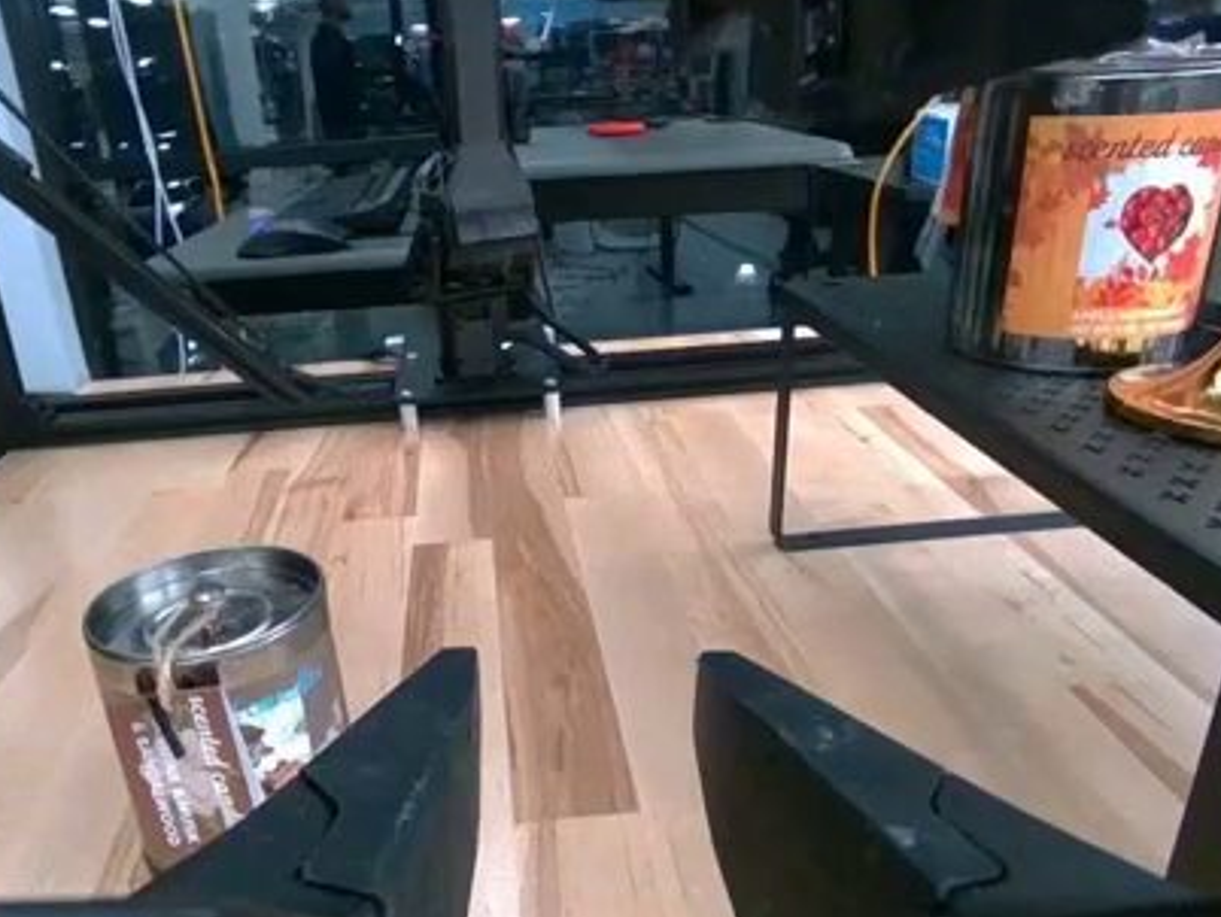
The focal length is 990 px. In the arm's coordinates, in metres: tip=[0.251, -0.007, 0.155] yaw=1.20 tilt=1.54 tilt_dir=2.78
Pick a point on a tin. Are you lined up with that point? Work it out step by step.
Tin: pixel (211, 651)
Where the gripper would land if lowered straight down: below the image
Error right in the image ≈ -0.100 m
Error up in the image ≈ 0.156 m
Image right, in the arm's axes = (cos(yaw), sin(yaw)) = (cos(1.20), sin(1.20)) = (0.362, 0.932)
Image up, in the arm's axes = (-sin(yaw), cos(yaw)) = (-0.932, 0.362)
Move = error right × image right + error up × image up = -0.100 × (0.362, 0.932) + 0.156 × (-0.932, 0.362) = (-0.182, -0.037) m
Goal = tip + move = (0.251, -0.007) + (-0.182, -0.037) = (0.069, -0.044) m
Distance to move = √((-0.182)² + (-0.037)²) = 0.186 m
Lined up (within 0.02 m)? 0.186 ≥ 0.02, so no
